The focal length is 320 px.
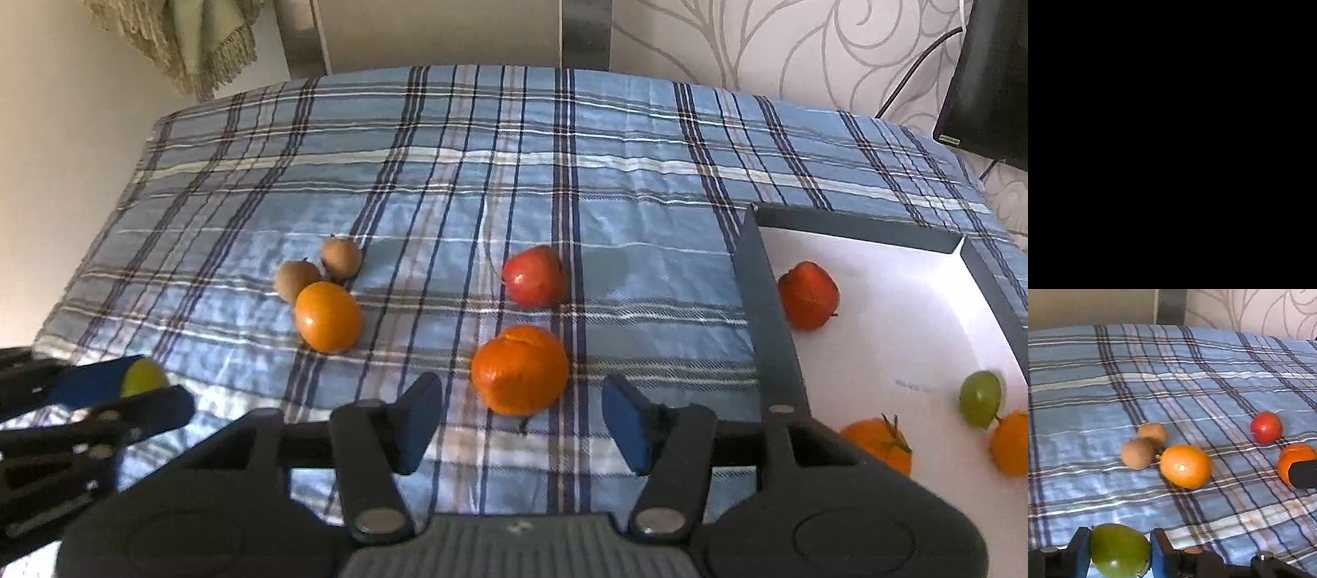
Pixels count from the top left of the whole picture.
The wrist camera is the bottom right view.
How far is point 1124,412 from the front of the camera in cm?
31.7

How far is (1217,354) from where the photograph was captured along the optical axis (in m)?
0.465

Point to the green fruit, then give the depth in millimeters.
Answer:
[1118,551], 135 millimeters

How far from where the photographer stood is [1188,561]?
10.6 centimetres

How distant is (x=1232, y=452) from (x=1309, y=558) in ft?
0.392

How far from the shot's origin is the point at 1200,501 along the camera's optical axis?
0.234 metres

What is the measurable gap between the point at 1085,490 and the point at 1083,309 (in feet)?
1.270

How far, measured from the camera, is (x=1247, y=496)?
244 millimetres

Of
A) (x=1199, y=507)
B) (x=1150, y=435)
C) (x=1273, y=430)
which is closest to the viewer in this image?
(x=1199, y=507)

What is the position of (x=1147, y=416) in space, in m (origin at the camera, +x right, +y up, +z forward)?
(-0.024, 0.016, 0.314)

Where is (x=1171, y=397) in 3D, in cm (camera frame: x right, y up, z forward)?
(0.0, 3.9, 35.2)

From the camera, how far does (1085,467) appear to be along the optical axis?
0.246 metres

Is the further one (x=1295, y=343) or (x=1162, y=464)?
(x=1295, y=343)

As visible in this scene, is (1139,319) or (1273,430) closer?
(1273,430)

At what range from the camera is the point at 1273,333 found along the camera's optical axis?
0.731m

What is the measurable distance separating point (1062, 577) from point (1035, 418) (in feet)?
0.746

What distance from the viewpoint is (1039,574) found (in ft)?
0.256

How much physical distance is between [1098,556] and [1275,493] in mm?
165
